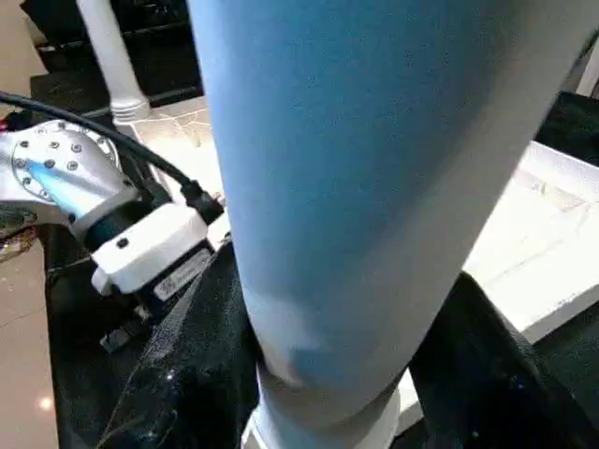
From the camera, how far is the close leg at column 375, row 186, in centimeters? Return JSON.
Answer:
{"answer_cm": 4.4}
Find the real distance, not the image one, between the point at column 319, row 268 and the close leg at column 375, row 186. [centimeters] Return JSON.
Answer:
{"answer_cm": 1.7}
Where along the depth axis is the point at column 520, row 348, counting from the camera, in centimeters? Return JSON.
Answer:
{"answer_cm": 6.8}
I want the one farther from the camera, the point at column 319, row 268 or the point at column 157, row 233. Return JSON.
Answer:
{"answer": "point at column 157, row 233"}
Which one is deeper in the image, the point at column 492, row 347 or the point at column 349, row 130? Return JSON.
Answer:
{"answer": "point at column 492, row 347"}
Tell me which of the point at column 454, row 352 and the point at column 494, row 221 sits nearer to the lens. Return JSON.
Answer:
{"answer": "point at column 454, row 352"}
